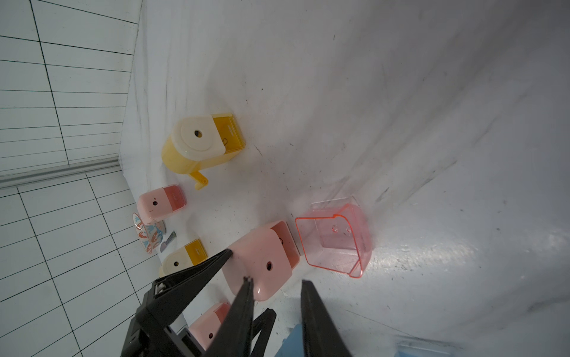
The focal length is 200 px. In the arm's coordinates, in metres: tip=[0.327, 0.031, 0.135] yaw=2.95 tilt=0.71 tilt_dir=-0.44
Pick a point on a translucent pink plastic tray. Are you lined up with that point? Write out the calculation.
Translucent pink plastic tray: pixel (331, 227)
Where the gripper would land if lowered vertically: (364, 205)
Gap right in the image ≈ -0.031 m
Gap up in the image ≈ -0.033 m
Image right, in the arm's axes = (cos(yaw), sin(yaw)) = (cos(2.95), sin(2.95)) = (-0.982, 0.190)
Image up, in the arm's axes = (-sin(yaw), cos(yaw)) = (-0.190, -0.982)
Move = gap right × image right + gap up × image up = -0.031 × (-0.982, 0.190) + (-0.033) × (-0.190, -0.982) = (0.037, 0.027) m
New position = tip + move = (0.327, 0.031) + (0.037, 0.027) = (0.364, 0.058) m
Length of the move = √(0.037² + 0.027²) = 0.046 m
Lined up (within 0.02 m)? 0.046 ≥ 0.02, so no
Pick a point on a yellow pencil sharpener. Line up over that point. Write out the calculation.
Yellow pencil sharpener: pixel (204, 142)
Where the gripper would land if lowered vertically: (364, 205)
Gap right in the image ≈ -0.160 m
Gap up in the image ≈ 0.046 m
Image right, in the arm's axes = (cos(yaw), sin(yaw)) = (cos(2.95), sin(2.95)) = (-0.982, 0.190)
Image up, in the arm's axes = (-sin(yaw), cos(yaw)) = (-0.190, -0.982)
Move = gap right × image right + gap up × image up = -0.160 × (-0.982, 0.190) + 0.046 × (-0.190, -0.982) = (0.148, -0.076) m
New position = tip + move = (0.327, 0.031) + (0.148, -0.076) = (0.475, -0.045) m
Length of the move = √(0.148² + (-0.076)²) = 0.166 m
Lined up before moving (within 0.02 m)? 0.166 ≥ 0.02, so no
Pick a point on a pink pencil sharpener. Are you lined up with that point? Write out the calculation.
Pink pencil sharpener: pixel (161, 201)
Where the gripper would land if lowered vertically: (364, 205)
Gap right in the image ≈ -0.381 m
Gap up in the image ≈ -0.089 m
Image right, in the arm's axes = (cos(yaw), sin(yaw)) = (cos(2.95), sin(2.95)) = (-0.982, 0.190)
Image up, in the arm's axes = (-sin(yaw), cos(yaw)) = (-0.190, -0.982)
Move = gap right × image right + gap up × image up = -0.381 × (-0.982, 0.190) + (-0.089) × (-0.190, -0.982) = (0.391, 0.015) m
New position = tip + move = (0.327, 0.031) + (0.391, 0.015) = (0.718, 0.046) m
Length of the move = √(0.391² + 0.015²) = 0.391 m
Lined up (within 0.02 m)? 0.391 ≥ 0.02, so no
